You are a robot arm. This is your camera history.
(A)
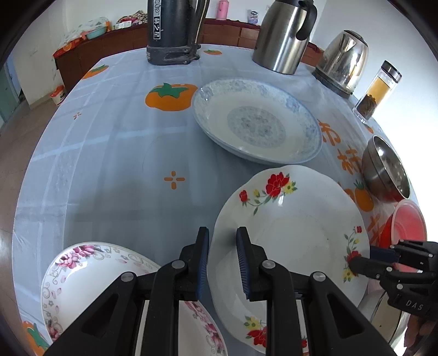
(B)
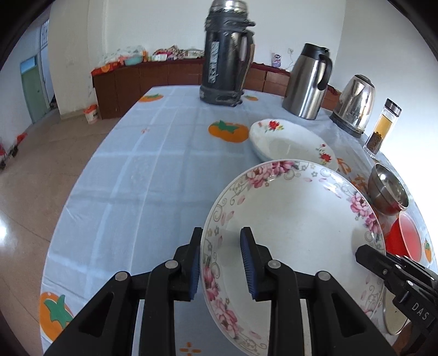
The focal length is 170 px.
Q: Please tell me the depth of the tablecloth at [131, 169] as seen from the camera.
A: 24.4 centimetres
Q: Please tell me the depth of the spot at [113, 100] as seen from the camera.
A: 181.6 centimetres
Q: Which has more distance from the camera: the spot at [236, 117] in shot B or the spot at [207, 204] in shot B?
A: the spot at [236, 117] in shot B
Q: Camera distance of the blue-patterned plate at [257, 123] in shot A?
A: 21.5 centimetres
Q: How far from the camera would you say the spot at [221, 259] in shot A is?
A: 11.4 centimetres
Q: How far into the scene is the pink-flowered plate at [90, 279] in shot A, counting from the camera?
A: 9.9 centimetres
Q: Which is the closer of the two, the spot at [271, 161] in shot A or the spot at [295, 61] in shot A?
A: the spot at [271, 161] in shot A
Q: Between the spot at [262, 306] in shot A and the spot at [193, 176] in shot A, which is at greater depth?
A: the spot at [193, 176] in shot A
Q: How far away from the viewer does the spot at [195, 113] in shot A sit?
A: 16.9 centimetres
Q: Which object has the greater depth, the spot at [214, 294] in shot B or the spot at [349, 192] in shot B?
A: the spot at [349, 192] in shot B
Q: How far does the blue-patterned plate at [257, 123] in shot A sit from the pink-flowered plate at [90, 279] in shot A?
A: 26.4 centimetres
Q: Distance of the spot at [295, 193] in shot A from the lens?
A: 15.8 centimetres
